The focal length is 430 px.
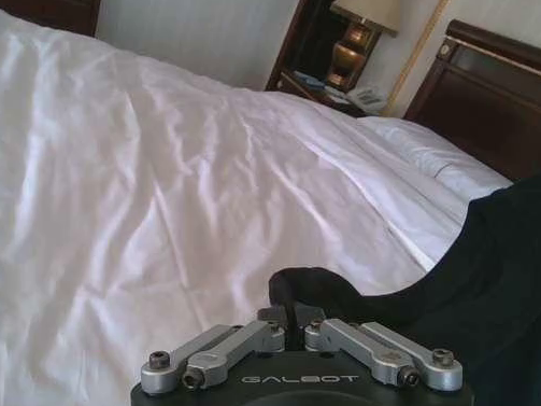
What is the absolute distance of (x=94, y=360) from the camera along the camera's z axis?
43.9 centimetres

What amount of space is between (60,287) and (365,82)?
255.3 centimetres

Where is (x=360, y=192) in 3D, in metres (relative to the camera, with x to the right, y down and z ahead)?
(0.242, -0.028, 1.146)

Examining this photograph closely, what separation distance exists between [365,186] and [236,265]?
59.0 centimetres

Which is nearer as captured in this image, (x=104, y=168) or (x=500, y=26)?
(x=104, y=168)

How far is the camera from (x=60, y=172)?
688 mm

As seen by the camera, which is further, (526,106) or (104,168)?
(526,106)

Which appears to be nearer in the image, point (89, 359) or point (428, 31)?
point (89, 359)

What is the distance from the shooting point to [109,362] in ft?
1.450

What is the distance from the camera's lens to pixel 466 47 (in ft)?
6.903

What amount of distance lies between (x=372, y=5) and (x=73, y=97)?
189.3cm

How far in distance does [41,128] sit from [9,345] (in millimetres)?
491

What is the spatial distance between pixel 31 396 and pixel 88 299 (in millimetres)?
139

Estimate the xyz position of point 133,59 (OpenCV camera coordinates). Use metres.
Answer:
(-0.453, -0.473, 1.409)

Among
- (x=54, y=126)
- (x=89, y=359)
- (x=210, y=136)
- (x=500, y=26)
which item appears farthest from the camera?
(x=500, y=26)

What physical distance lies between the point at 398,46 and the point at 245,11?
1440mm

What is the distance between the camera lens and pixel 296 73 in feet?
8.252

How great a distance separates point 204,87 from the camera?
1525mm

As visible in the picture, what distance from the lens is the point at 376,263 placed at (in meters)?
0.866

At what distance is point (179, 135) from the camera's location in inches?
40.30

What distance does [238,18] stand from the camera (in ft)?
11.262

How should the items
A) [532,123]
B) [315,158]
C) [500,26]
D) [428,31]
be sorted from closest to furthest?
[315,158] → [532,123] → [500,26] → [428,31]

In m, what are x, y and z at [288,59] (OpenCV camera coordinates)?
(0.154, -1.223, 3.678)
